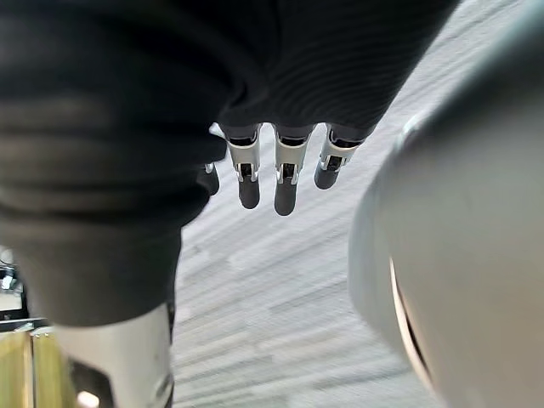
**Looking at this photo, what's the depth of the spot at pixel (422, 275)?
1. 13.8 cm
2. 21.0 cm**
1. 13.8 cm

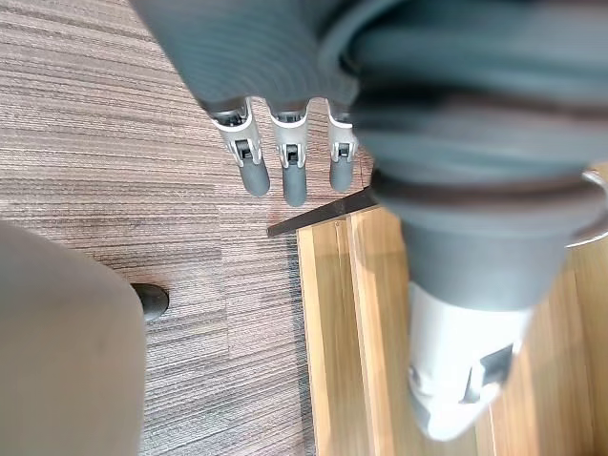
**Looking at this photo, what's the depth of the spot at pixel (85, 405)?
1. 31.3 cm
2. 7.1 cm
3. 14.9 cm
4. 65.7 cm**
3. 14.9 cm

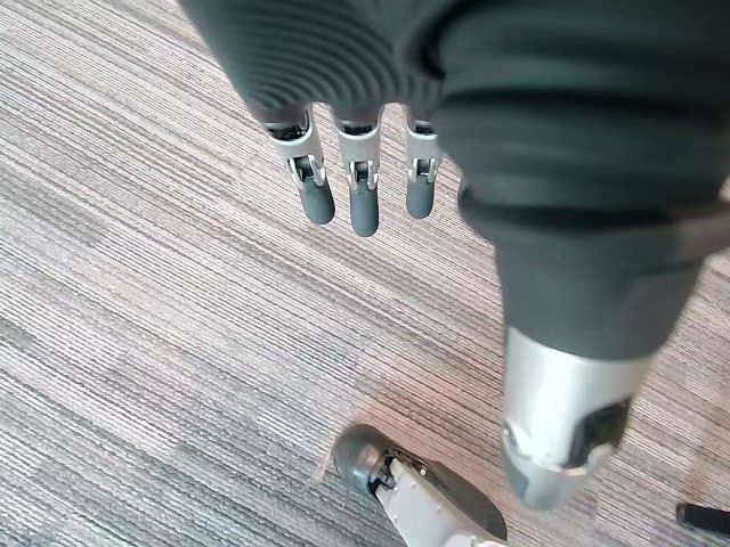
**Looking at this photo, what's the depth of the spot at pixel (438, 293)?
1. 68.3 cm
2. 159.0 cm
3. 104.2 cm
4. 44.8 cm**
4. 44.8 cm

